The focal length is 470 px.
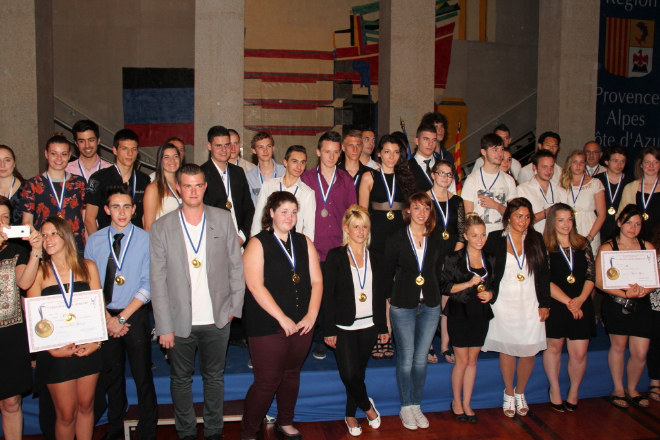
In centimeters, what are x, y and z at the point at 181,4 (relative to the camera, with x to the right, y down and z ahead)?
(-280, -407, 886)

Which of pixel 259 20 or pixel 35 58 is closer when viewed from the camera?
pixel 35 58

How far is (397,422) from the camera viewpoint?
12.3 ft

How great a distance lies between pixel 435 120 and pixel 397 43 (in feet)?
7.60

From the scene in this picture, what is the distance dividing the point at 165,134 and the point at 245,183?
211 inches

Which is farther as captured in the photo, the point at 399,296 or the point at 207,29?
the point at 207,29

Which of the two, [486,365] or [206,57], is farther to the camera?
[206,57]

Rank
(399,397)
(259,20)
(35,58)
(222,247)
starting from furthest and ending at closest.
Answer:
(259,20) → (35,58) → (399,397) → (222,247)

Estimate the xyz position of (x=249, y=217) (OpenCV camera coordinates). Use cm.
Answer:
(-72, -2, 420)

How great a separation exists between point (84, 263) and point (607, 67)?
7539 millimetres

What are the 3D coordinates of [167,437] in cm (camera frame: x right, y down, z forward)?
(-120, 160, 347)

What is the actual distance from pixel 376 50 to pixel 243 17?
392 cm

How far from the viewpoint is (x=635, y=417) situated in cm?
390

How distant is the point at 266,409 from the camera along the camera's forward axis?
10.6 feet

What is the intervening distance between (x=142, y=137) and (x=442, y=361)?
7117 millimetres

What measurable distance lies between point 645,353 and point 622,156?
6.66 ft

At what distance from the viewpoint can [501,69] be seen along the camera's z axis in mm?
9773

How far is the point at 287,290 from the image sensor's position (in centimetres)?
315

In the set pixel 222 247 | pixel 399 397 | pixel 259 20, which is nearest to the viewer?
pixel 222 247

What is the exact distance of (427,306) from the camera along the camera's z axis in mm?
3500

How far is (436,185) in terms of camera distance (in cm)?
388

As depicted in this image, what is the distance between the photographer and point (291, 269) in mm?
3168

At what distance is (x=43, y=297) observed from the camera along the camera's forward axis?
275 centimetres
